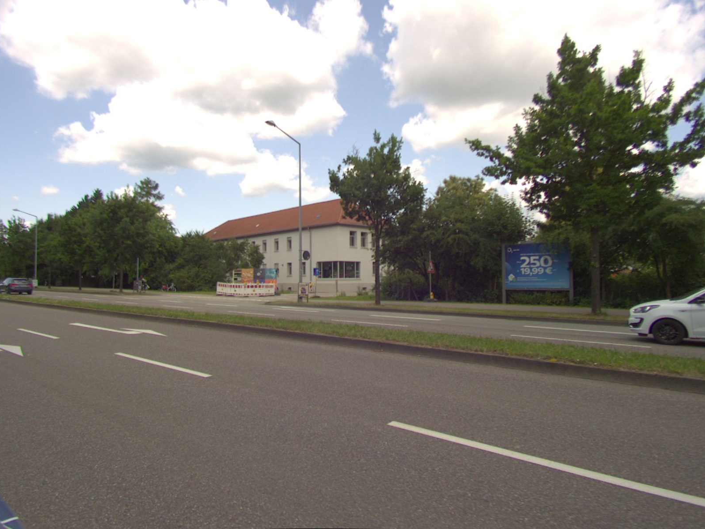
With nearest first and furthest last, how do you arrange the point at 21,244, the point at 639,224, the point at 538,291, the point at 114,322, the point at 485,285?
the point at 114,322
the point at 639,224
the point at 538,291
the point at 485,285
the point at 21,244

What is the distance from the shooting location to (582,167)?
54.5 ft

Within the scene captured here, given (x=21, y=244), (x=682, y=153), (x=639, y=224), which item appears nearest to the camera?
(x=682, y=153)

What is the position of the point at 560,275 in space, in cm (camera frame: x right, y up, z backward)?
(1155, -60, -2542)

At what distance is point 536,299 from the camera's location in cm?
2594

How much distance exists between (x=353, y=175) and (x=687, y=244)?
50.1 feet

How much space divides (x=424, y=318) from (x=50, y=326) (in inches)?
473

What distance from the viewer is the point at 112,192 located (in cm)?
4105

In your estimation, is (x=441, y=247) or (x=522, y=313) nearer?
(x=522, y=313)

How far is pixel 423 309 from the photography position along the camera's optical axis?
20018 mm

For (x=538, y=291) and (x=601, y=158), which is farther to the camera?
(x=538, y=291)

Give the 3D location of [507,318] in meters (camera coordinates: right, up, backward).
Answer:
(6.01, -2.02, -17.55)

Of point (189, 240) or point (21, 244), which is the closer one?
point (189, 240)

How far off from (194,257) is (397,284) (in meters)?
26.6

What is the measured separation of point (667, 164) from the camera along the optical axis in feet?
53.5

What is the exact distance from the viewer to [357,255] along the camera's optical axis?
5614 centimetres

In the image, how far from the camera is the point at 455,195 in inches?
1209

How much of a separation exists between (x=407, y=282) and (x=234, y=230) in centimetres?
4894

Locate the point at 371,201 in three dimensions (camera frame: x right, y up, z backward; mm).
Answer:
(942, 3067, -22105)

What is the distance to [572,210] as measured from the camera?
58.4 feet

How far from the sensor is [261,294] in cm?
3704

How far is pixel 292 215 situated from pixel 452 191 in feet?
129

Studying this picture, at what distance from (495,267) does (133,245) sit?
104 ft
